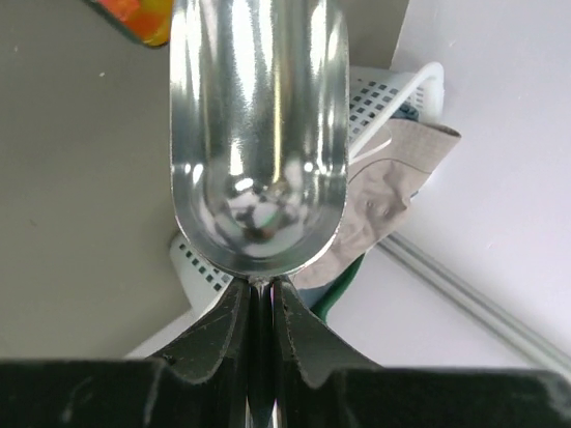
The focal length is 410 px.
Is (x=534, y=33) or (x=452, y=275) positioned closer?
(x=534, y=33)

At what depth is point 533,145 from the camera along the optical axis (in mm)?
465

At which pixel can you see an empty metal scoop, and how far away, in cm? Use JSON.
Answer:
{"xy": [253, 110], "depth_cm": 11.3}

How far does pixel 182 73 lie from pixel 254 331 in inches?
2.85

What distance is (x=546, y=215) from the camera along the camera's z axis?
0.493 meters

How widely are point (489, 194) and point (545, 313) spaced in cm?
18.9

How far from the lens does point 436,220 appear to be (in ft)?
2.026

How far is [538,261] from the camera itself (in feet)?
1.738

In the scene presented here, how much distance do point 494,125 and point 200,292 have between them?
1.273 ft

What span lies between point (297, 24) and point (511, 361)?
0.627 m

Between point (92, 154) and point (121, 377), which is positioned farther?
point (92, 154)

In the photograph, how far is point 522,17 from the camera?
415mm

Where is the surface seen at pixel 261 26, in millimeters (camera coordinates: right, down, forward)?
(-6, -49, 107)

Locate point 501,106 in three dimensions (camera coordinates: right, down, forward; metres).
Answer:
(0.246, -0.123, 0.470)

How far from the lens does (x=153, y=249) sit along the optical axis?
0.406 meters

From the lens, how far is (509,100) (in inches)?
18.12

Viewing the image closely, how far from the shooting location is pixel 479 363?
57.2 cm

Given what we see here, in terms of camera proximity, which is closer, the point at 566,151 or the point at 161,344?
the point at 566,151
